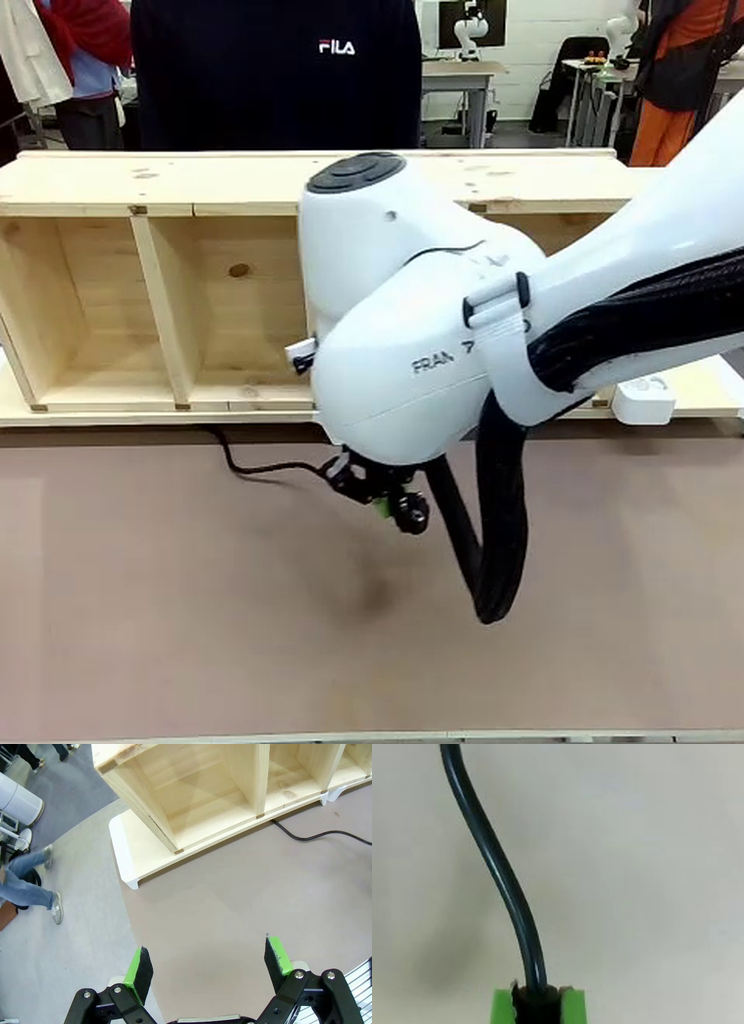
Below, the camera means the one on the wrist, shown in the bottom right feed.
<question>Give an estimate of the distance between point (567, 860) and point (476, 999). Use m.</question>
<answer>0.091 m</answer>
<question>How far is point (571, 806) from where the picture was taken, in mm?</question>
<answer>235 mm</answer>
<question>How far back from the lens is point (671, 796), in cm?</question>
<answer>24.2 cm</answer>
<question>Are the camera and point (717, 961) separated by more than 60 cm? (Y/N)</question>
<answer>N</answer>
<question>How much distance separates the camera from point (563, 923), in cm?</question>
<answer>25.1 cm</answer>
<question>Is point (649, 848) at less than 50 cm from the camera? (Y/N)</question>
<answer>Y</answer>
